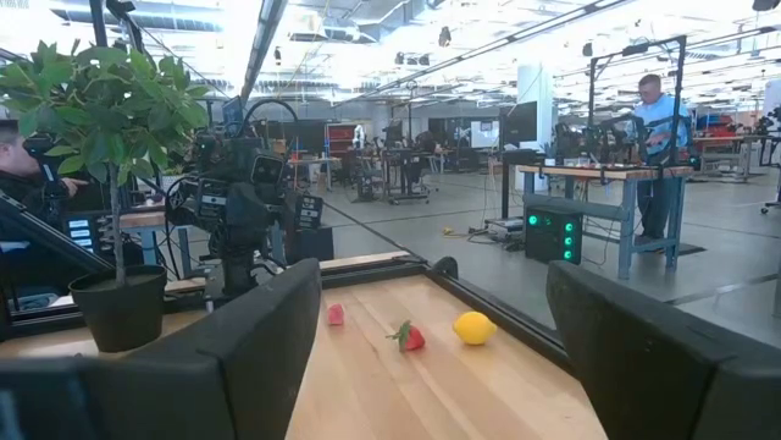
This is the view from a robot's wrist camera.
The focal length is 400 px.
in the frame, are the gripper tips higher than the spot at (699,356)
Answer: yes
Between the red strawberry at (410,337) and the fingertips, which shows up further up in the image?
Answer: the fingertips
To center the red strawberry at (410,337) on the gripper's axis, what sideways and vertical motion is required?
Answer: right 15 mm, down 277 mm
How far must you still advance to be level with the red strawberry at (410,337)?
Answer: 344 mm
